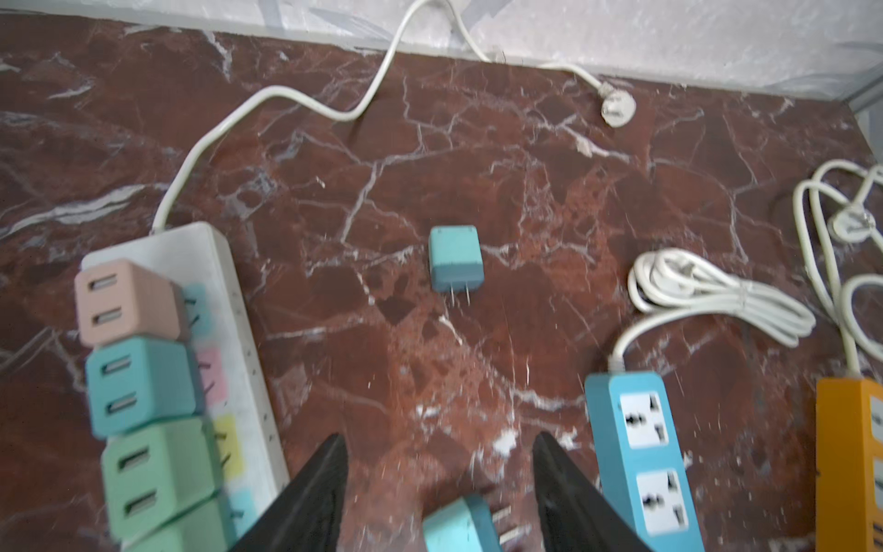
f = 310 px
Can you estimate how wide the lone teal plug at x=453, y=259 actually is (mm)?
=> 43
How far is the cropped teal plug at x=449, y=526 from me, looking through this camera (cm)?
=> 19.8
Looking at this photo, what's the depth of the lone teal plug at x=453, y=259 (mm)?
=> 251
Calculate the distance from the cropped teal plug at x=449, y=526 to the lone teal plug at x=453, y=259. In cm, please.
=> 17.1
